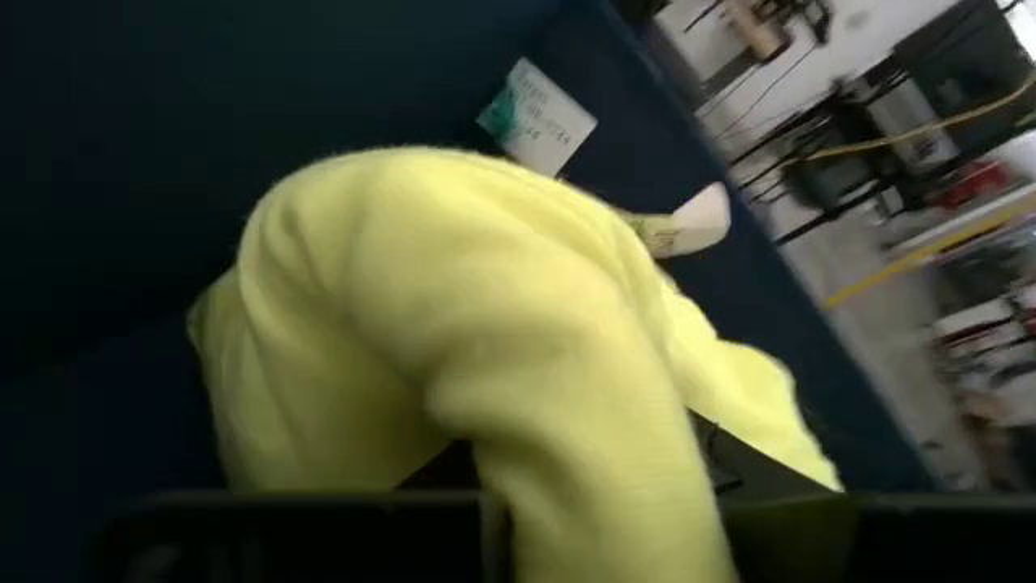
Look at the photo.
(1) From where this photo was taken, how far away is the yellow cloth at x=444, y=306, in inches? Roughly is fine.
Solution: approx. 3 inches
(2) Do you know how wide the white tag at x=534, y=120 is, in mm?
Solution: approx. 38 millimetres
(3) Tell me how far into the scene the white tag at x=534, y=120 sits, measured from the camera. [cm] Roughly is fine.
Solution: approx. 21 centimetres
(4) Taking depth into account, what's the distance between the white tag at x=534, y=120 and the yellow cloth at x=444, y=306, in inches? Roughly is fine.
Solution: approx. 6 inches
